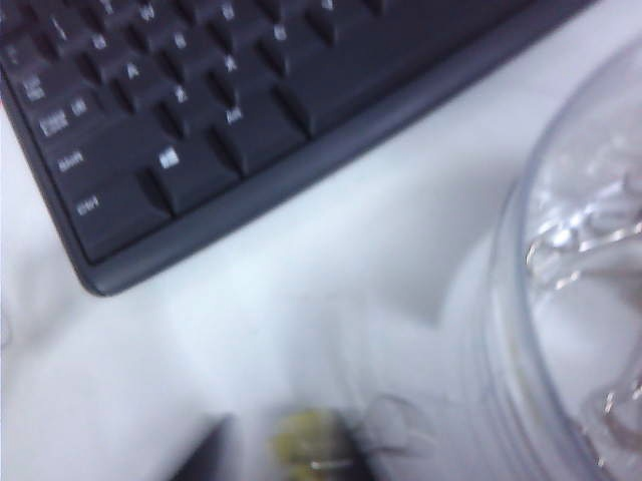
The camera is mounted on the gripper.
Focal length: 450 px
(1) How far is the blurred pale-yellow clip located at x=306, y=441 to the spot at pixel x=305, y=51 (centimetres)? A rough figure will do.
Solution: 12 centimetres
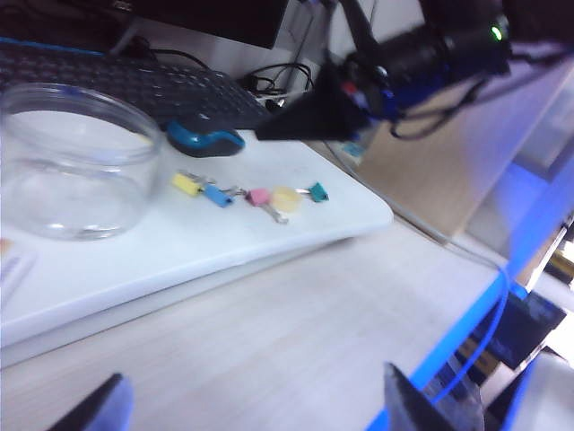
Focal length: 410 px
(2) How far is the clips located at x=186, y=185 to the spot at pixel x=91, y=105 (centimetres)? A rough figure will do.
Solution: 10 centimetres
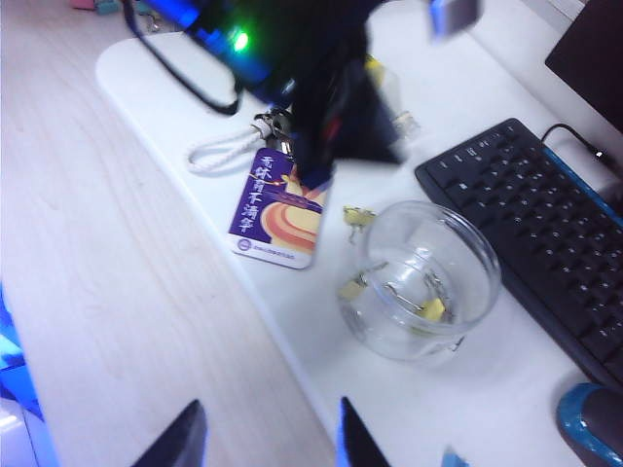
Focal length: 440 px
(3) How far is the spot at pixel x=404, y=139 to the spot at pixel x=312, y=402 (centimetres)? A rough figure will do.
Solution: 25 centimetres
